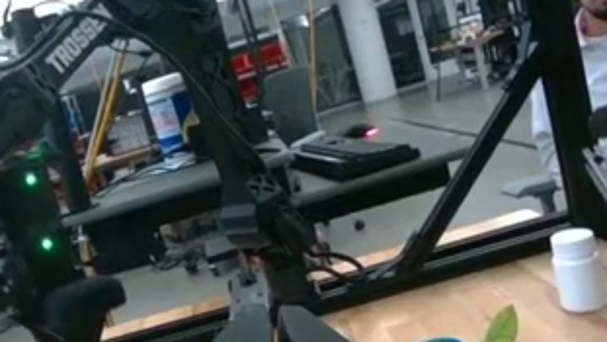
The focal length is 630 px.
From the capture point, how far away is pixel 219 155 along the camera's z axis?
2.372ft

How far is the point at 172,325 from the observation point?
84.1cm

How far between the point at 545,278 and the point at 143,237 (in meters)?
0.763

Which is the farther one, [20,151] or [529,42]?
[529,42]

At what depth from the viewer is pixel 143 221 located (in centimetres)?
121.1

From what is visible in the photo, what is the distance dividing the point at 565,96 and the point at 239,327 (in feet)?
2.577

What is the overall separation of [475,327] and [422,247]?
0.600 ft

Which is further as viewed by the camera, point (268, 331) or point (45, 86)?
point (45, 86)

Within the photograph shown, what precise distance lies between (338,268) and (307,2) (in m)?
3.865

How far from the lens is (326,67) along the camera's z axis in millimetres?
4551

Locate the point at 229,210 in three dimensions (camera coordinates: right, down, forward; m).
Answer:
(-0.090, 0.047, 0.749)

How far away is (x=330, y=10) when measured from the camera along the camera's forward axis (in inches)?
178.40

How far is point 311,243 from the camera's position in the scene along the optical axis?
77.7 cm

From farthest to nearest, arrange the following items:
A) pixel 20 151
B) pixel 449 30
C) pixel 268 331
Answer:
pixel 449 30
pixel 20 151
pixel 268 331

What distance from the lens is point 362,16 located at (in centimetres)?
456.0

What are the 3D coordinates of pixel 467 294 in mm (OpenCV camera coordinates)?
(182, 140, 735)

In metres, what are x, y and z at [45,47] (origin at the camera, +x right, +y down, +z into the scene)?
(-0.245, -0.117, 0.584)

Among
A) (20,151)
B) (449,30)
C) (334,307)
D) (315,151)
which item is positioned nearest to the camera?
(20,151)

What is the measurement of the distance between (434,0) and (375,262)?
4.041m

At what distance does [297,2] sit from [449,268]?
12.871ft

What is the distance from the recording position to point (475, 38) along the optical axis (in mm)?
4629

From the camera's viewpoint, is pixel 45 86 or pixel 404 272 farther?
pixel 404 272

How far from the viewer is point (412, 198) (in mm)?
1212
